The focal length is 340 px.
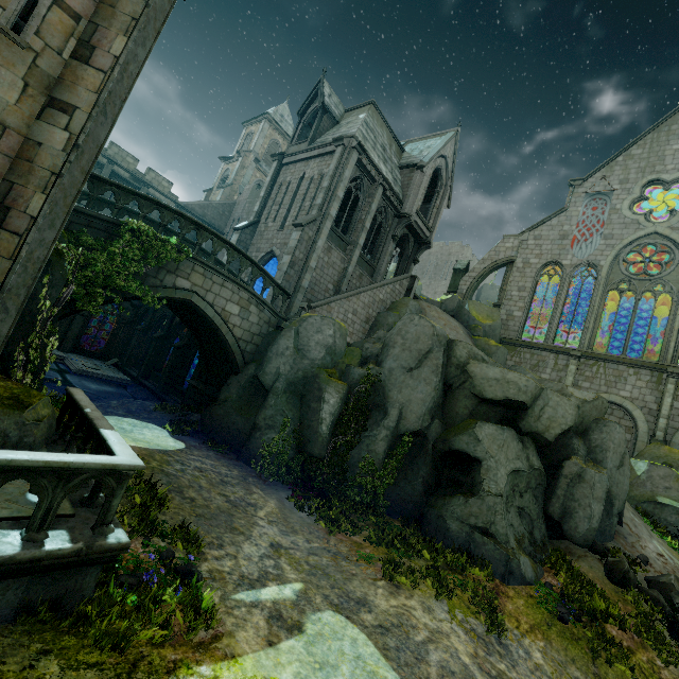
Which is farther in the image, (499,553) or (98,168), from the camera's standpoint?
(98,168)

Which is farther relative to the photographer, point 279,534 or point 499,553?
point 499,553

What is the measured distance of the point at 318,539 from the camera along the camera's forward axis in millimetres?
9711

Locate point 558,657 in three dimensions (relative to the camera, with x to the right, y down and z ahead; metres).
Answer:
(5.09, 7.38, 7.89)

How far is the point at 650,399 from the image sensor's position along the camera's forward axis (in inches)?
813

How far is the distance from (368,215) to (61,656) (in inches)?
914

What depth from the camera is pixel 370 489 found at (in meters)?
12.8

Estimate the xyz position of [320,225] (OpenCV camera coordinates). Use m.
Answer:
(-1.10, -6.75, 20.09)

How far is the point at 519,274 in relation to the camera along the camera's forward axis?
2803 cm

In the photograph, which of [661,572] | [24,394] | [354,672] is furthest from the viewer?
[661,572]

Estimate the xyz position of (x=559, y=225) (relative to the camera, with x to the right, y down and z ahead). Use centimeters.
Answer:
(1775, -920, 2738)

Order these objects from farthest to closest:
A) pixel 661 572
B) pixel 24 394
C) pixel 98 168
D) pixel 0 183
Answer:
pixel 98 168 → pixel 661 572 → pixel 0 183 → pixel 24 394

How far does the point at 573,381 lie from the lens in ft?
75.4

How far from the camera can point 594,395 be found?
44.9ft

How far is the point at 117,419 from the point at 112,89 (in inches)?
450

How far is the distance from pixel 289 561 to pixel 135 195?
1158 centimetres

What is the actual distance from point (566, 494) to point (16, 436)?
15542 millimetres

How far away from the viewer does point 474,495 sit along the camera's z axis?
11.1 m

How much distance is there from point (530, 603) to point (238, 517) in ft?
27.0

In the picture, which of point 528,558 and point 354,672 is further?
point 528,558

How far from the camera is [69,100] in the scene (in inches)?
261

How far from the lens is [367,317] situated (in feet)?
71.1

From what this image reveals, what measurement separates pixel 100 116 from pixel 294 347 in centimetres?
941
